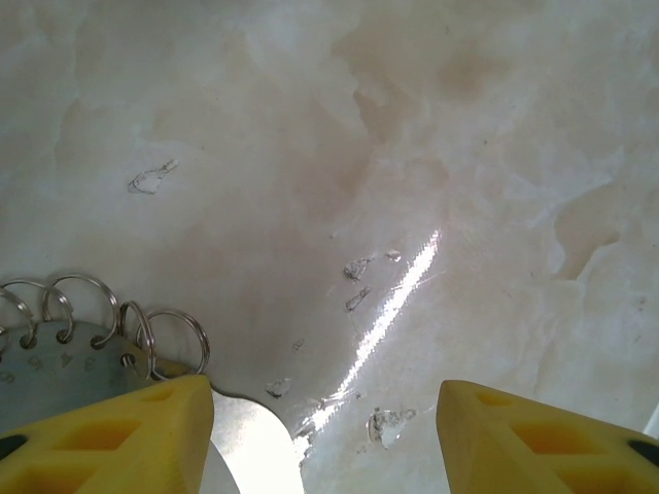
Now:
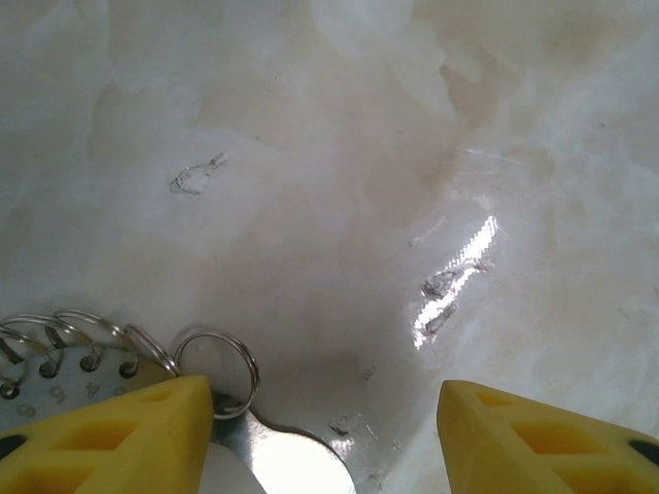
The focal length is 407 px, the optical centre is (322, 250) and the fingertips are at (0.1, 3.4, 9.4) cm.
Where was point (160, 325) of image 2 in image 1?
[120, 303]
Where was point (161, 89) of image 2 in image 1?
[120, 106]
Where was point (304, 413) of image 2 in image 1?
[244, 379]
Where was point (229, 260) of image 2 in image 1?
[179, 249]
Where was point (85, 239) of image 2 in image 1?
[55, 230]
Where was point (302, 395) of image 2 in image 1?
[243, 364]
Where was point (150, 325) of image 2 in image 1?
[115, 303]
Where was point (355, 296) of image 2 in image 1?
[286, 280]
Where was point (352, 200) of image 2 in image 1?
[283, 200]
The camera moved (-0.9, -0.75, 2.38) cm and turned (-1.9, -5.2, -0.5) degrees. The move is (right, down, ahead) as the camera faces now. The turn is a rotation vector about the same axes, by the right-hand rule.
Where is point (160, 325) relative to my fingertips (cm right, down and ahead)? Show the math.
Match in image 1: (120, 303)
Lens distortion: small
Corrected for the turn = (120, 303) rotated by (1.9, 5.2, 0.5) degrees = (164, 286)
Shift in y = 286 - 325 = -39 px
Pixels from centre = 286 - 250 = 36 px
Depth = (focal length * move down - pixels from centre * move ahead) / shift = (407 * (-0.75) - 36 * 2.38) / (-39) = (-305.25 - 85.68) / (-39) = -390.93 / (-39) = 10.0 cm
Right of the camera = (x - centre x) * depth / focal length = (160 - 322) * 10.0 / 407 = -4.0 cm
Down from the camera = (y - centre y) * depth / focal length = (325 - 250) * 10.0 / 407 = 1.8 cm
Offset = (right, down, depth) - fingertips = (-4.0, 1.8, 10.0) - (0.1, 3.4, 9.4) = (-4.1, -1.6, 0.6) cm
Between the fingers? maybe
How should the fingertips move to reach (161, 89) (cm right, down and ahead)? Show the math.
Match in image 1: (120, 106)
Lens distortion: small
Corrected for the turn = (120, 106) rotated by (1.9, 5.2, 0.5) degrees = (163, 95)
Shift in y = 95 - 89 = 6 px, too small to triangulate
Depth ≈ 10.2 cm
Right of the camera = (x - centre x) * depth / focal length = (161 - 322) * 10.2 / 407 = -4.0 cm
Down from the camera = (y - centre y) * depth / focal length = (89 - 250) * 10.2 / 407 = -4.0 cm
Offset = (right, down, depth) - fingertips = (-4.0, -4.0, 10.2) - (0.1, 3.4, 9.4) = (-4.1, -7.4, 0.8) cm
Between the fingers? no
